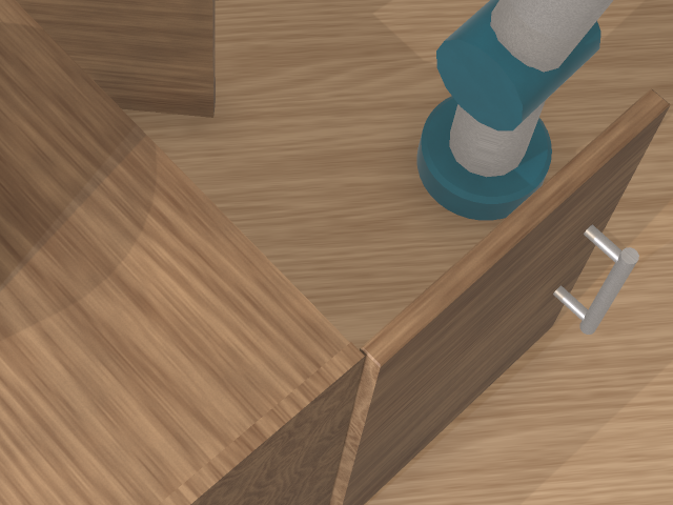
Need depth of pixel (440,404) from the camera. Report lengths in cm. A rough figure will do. 93 cm
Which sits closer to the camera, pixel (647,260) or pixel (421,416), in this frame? pixel (421,416)
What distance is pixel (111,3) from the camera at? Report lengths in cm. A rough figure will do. 100 cm
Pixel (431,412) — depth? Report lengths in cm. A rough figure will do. 93 cm
